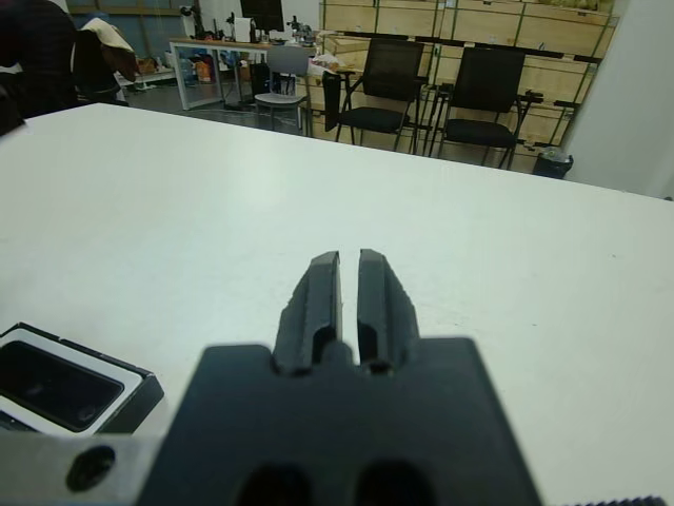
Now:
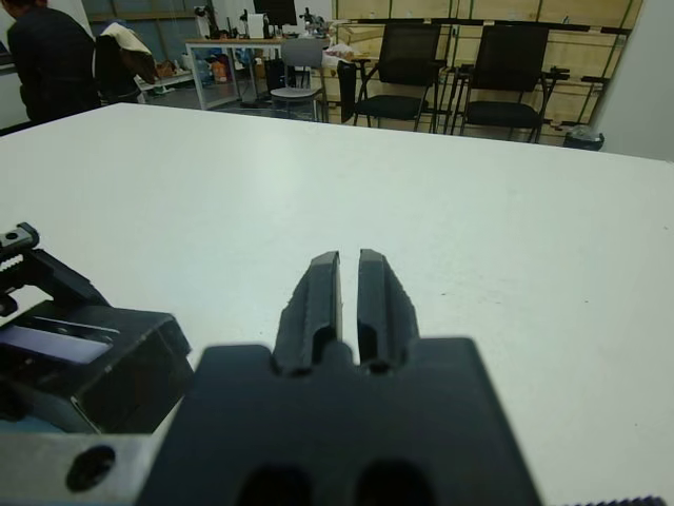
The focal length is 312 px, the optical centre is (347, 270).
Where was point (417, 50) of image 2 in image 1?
[400, 66]
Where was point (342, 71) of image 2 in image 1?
[327, 81]
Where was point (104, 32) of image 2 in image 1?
[85, 26]
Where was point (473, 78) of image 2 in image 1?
[452, 97]
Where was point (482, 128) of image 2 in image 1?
[460, 145]
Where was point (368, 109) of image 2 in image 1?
[351, 120]
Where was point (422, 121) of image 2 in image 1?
[404, 135]
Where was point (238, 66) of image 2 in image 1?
[223, 68]
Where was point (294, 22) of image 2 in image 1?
[281, 29]
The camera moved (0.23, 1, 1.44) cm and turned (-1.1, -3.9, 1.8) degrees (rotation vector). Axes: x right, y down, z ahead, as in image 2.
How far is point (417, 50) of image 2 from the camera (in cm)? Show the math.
Same point in image 1: (400, 66)
Lens distortion: small
With the camera's turn undone = (400, 66) rotated by (1.1, 3.9, -1.8) degrees = (416, 53)
Disparity in y = 53 − 50 = 3 px, too small to triangulate
Depth by eye ≈ 210.8 cm
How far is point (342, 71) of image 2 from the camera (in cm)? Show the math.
Same point in image 1: (327, 81)
Lens distortion: small
With the camera's turn undone = (327, 81) rotated by (1.1, 3.9, -1.8) degrees = (342, 74)
Disparity in y = 74 − 71 = 3 px, too small to triangulate
Depth by eye ≈ 205.0 cm
